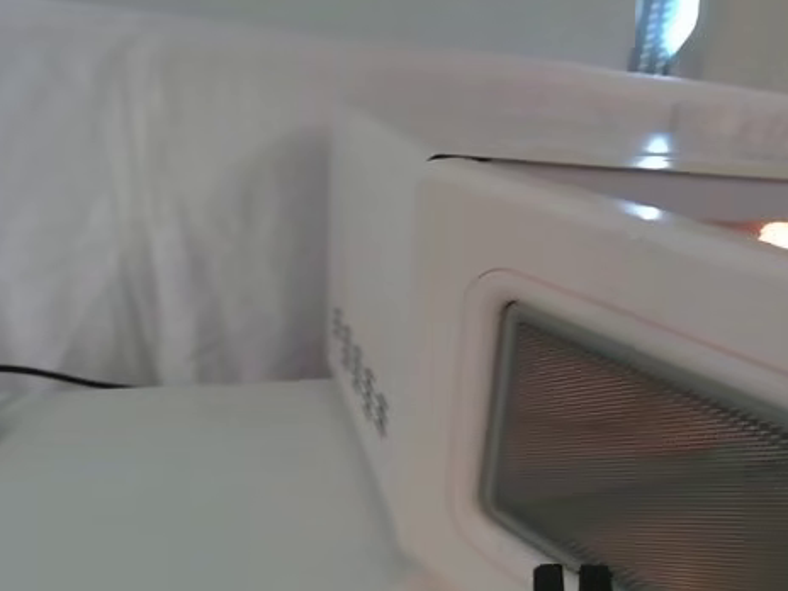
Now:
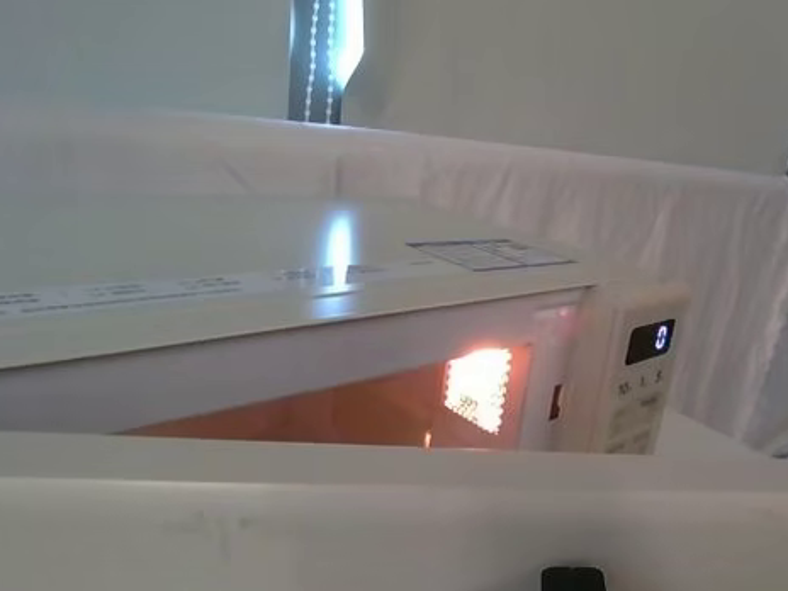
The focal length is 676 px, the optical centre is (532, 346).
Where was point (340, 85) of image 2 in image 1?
[670, 52]
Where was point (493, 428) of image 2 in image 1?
out of view
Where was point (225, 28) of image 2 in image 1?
[589, 7]
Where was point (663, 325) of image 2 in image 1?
out of view
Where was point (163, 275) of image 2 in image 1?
[593, 148]
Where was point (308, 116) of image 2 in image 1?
[644, 73]
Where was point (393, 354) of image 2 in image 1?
[734, 207]
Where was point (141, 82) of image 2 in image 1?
[527, 51]
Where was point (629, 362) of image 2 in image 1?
out of view
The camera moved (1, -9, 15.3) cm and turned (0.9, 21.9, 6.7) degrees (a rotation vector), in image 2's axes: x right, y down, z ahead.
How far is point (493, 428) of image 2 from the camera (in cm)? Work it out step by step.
In image 1: out of view, so can't triangulate
Estimated depth ≈ 41.1 cm
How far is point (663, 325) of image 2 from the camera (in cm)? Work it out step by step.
In image 1: out of view, so can't triangulate
Estimated depth ≈ 42.5 cm
